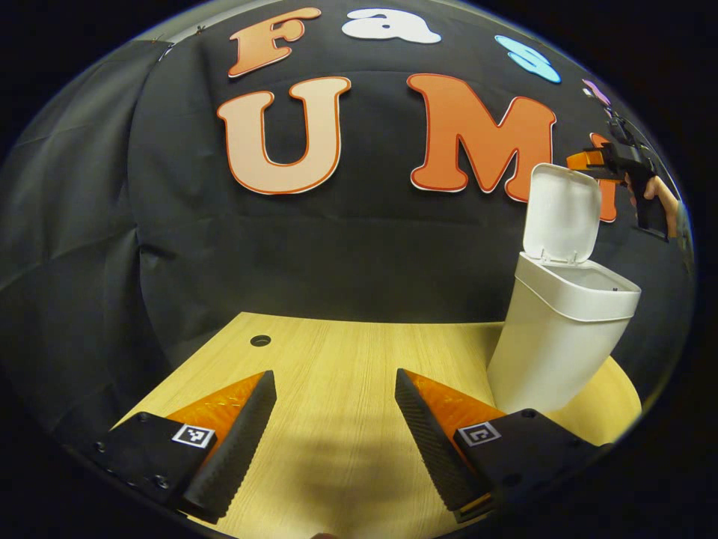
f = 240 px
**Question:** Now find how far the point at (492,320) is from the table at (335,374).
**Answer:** About 0.424 m apart.

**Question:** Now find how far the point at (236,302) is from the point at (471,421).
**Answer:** About 0.609 m apart.

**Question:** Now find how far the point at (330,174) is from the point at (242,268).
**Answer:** About 0.311 m apart.

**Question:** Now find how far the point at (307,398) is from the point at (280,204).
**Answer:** About 0.420 m apart.

